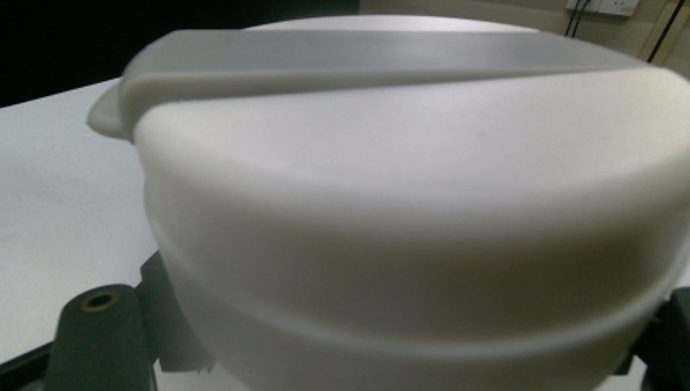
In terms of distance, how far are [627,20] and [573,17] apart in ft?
0.444

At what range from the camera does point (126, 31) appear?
2.292 ft

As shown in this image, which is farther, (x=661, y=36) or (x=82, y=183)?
(x=661, y=36)

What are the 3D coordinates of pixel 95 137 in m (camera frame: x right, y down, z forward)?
(-0.203, -0.047, 0.286)

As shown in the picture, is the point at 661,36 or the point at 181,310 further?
the point at 661,36

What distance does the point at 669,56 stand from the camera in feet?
3.292

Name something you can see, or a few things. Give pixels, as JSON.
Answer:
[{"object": "cream lid", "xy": [407, 188]}]

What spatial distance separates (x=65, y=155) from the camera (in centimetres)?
26.4

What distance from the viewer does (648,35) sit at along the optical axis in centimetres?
100.6

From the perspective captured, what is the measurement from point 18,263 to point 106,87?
0.863 feet

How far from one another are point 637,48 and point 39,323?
1.412m

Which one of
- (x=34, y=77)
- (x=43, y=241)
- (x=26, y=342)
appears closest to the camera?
(x=26, y=342)

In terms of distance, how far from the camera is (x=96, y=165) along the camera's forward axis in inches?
10.01

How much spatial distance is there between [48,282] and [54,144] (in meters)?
0.159

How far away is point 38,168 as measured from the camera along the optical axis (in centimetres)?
24.9

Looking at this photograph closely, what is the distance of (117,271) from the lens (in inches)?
6.98

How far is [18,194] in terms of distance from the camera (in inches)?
8.87

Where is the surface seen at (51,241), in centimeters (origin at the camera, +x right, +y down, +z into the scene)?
(-16.1, 2.6, 19.2)
